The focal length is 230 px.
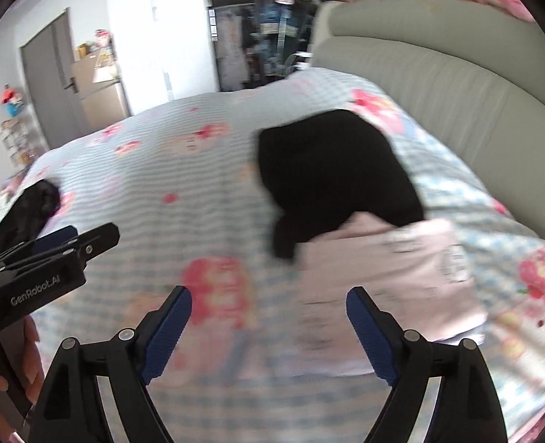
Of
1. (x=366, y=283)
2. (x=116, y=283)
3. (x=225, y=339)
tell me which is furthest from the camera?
(x=116, y=283)

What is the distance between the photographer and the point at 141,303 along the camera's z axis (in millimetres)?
299

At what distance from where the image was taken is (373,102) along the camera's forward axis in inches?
19.63

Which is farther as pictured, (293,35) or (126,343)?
(293,35)

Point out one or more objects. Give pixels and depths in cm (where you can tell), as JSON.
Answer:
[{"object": "crumpled black garment", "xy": [33, 209]}, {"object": "folded black garment", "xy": [334, 176], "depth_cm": 29.2}, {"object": "grey door", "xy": [48, 80]}, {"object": "folded pale pink garment", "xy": [386, 282], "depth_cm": 19.3}]

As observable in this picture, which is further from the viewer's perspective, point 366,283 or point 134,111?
point 134,111

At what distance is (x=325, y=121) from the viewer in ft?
1.052

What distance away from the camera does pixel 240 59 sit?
146.5 centimetres

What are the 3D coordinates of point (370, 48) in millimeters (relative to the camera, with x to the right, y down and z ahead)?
(364, -641, 592)

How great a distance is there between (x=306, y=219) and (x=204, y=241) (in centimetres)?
18.1

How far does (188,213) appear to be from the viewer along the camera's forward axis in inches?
17.15

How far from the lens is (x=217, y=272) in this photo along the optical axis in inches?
13.17

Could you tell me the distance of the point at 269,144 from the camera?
351 mm

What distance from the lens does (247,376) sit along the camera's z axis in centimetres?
22.3

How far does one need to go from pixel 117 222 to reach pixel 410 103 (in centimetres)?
80.3

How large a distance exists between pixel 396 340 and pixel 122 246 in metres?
0.472

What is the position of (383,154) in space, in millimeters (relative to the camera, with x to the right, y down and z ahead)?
(156, -94, 280)

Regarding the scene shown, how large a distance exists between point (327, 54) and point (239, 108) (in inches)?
20.78
